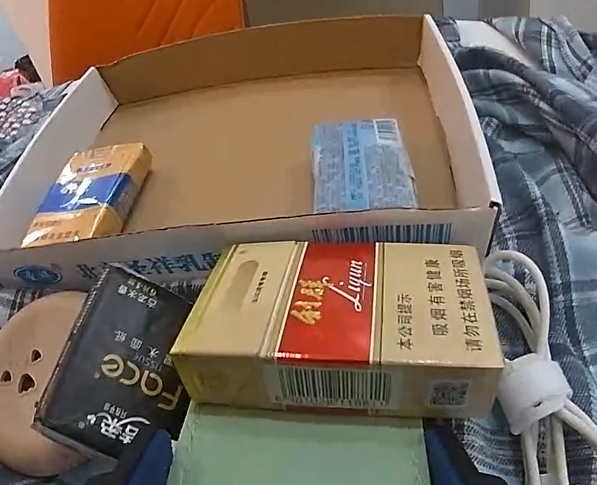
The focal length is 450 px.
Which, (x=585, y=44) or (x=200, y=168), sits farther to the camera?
(x=585, y=44)

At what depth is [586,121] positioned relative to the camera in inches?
7.24

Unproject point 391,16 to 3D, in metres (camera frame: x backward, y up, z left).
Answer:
(-0.264, 0.149, -0.059)

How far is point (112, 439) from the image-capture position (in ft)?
0.393

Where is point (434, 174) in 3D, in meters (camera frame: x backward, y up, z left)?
(-0.214, 0.035, -0.066)

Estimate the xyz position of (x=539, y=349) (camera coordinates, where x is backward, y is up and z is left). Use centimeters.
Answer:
(-12.7, -3.2, -7.7)

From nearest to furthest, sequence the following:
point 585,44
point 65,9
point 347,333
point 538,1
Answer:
point 347,333
point 585,44
point 65,9
point 538,1

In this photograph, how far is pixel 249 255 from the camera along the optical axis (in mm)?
148

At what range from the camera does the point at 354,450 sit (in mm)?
108

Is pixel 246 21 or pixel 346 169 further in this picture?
pixel 246 21

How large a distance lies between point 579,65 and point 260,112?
0.234 meters

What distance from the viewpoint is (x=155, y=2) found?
54.9cm

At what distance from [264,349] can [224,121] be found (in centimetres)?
20.0

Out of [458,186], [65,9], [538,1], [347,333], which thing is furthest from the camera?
[538,1]

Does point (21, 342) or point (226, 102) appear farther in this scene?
point (226, 102)

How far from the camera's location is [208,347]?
0.115 meters

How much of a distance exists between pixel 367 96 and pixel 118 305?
19.8 centimetres

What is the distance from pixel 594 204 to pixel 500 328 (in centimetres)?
9.0

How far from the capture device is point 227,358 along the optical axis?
0.112 metres

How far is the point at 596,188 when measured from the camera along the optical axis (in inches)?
7.35

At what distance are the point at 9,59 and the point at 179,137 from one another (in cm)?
336.2

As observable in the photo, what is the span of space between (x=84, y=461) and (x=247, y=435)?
3.00 inches

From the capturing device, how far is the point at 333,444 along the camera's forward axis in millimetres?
110
